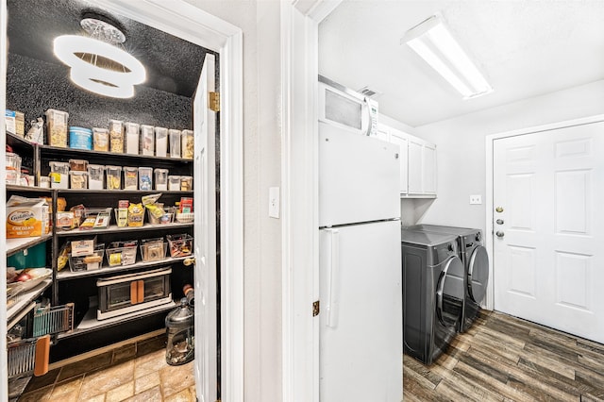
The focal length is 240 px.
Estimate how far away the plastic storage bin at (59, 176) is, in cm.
183.1
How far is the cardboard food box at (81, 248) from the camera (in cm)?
189.6
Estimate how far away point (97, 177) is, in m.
1.973
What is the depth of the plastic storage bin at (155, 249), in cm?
221.3
